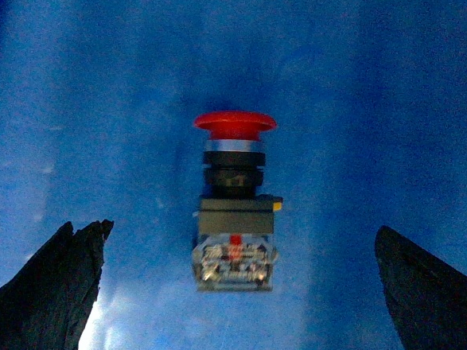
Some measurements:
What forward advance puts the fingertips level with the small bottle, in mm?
No small bottle in view
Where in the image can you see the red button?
(233, 199)
